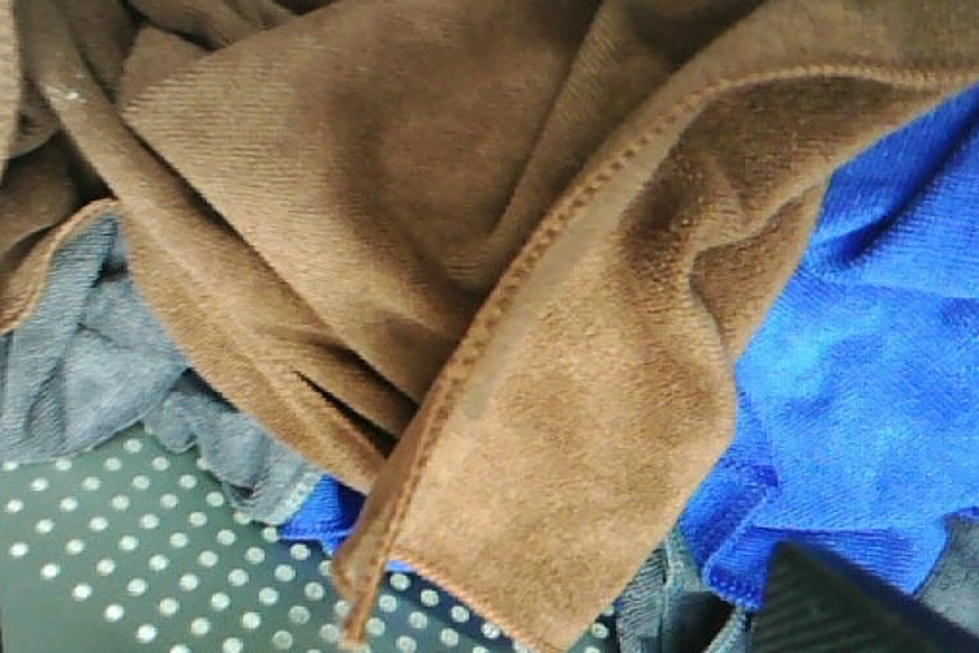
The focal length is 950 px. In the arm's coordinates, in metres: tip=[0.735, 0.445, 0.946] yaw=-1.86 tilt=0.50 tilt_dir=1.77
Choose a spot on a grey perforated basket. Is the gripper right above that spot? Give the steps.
Grey perforated basket: pixel (149, 580)
Spot straight below the gripper: (503, 405)
Error right in the picture ≈ -0.095 m
Error up in the picture ≈ -0.102 m
Picture right, in the arm's axes = (cos(yaw), sin(yaw)) = (cos(-1.86), sin(-1.86)) = (-0.285, -0.958)
Picture up, in the arm's axes = (-sin(yaw), cos(yaw)) = (0.958, -0.285)
Move = error right × picture right + error up × picture up = -0.095 × (-0.285, -0.958) + (-0.102) × (0.958, -0.285) = (-0.071, 0.120) m
Target = tip + move = (0.735, 0.445) + (-0.071, 0.120) = (0.664, 0.565) m
Distance to move = √((-0.071)² + 0.120²) = 0.139 m
Lined up (within 0.02 m)? 0.139 ≥ 0.02, so no
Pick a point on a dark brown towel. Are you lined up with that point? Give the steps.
Dark brown towel: pixel (400, 194)
Spot straight below the gripper: (503, 405)
Error right in the picture ≈ -0.037 m
Error up in the picture ≈ 0.013 m
Picture right, in the arm's axes = (cos(yaw), sin(yaw)) = (cos(-1.86), sin(-1.86)) = (-0.285, -0.958)
Picture up, in the arm's axes = (-sin(yaw), cos(yaw)) = (0.958, -0.285)
Move = error right × picture right + error up × picture up = -0.037 × (-0.285, -0.958) + 0.013 × (0.958, -0.285) = (0.023, 0.032) m
Target = tip + move = (0.735, 0.445) + (0.023, 0.032) = (0.758, 0.477) m
Distance to move = √(0.023² + 0.032²) = 0.039 m
Lined up (within 0.02 m)? 0.039 ≥ 0.02, so no
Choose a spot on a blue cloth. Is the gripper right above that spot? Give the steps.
Blue cloth: pixel (883, 368)
Spot straight below the gripper: (503, 405)
Error right in the picture ≈ 0.063 m
Error up in the picture ≈ -0.022 m (measured parallel to the ground, though from here the point appears above the landing spot)
Picture right, in the arm's axes = (cos(yaw), sin(yaw)) = (cos(-1.86), sin(-1.86)) = (-0.285, -0.958)
Picture up, in the arm's axes = (-sin(yaw), cos(yaw)) = (0.958, -0.285)
Move = error right × picture right + error up × picture up = 0.063 × (-0.285, -0.958) + (-0.022) × (0.958, -0.285) = (-0.039, -0.054) m
Target = tip + move = (0.735, 0.445) + (-0.039, -0.054) = (0.696, 0.391) m
Distance to move = √((-0.039)² + (-0.054)²) = 0.067 m
Lined up (within 0.02 m)? 0.067 ≥ 0.02, so no
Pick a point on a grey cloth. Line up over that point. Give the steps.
Grey cloth: pixel (91, 377)
Spot straight below the gripper: (503, 405)
Error right in the picture ≈ -0.133 m
Error up in the picture ≈ -0.066 m (measured parallel to the ground, though from here the point appears above the landing spot)
Picture right, in the arm's axes = (cos(yaw), sin(yaw)) = (cos(-1.86), sin(-1.86)) = (-0.285, -0.958)
Picture up, in the arm's axes = (-sin(yaw), cos(yaw)) = (0.958, -0.285)
Move = error right × picture right + error up × picture up = -0.133 × (-0.285, -0.958) + (-0.066) × (0.958, -0.285) = (-0.025, 0.146) m
Target = tip + move = (0.735, 0.445) + (-0.025, 0.146) = (0.710, 0.591) m
Distance to move = √((-0.025)² + 0.146²) = 0.148 m
Lined up before the move (within 0.02 m)? 0.148 ≥ 0.02, so no
